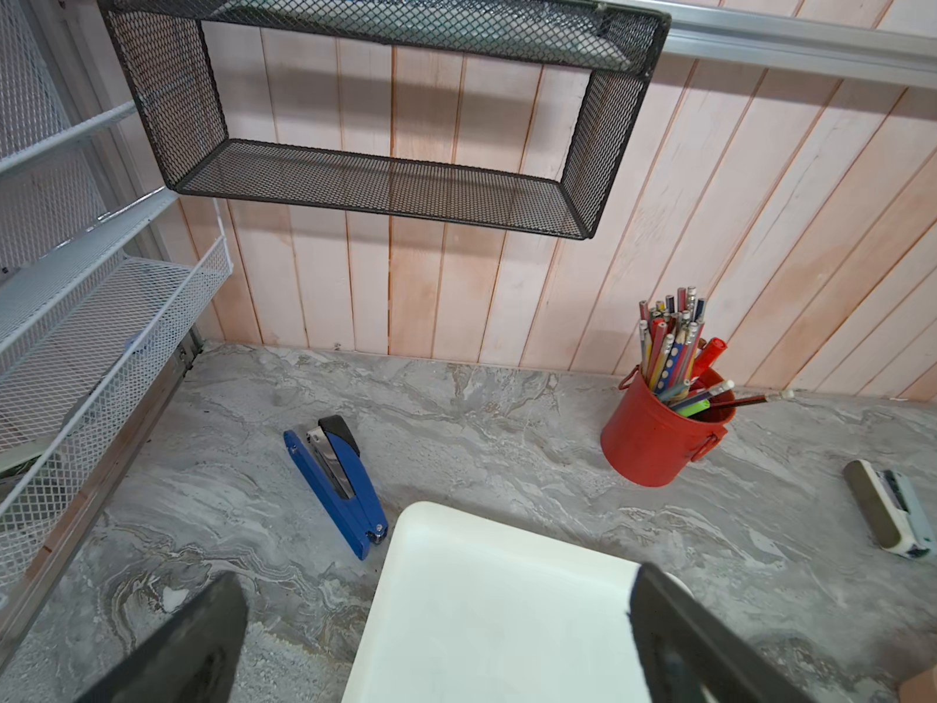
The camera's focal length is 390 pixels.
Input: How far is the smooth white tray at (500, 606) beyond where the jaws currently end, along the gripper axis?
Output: 15.7cm
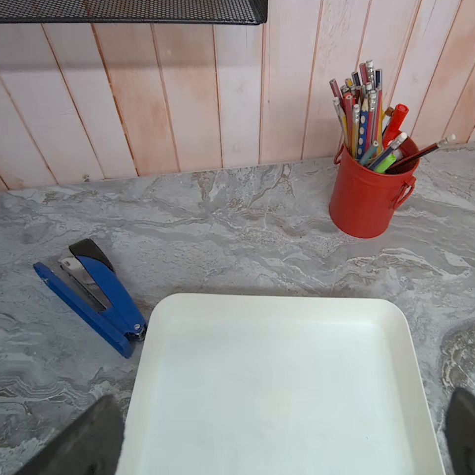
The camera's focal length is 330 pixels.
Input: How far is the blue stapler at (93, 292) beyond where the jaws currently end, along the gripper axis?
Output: 22.5cm
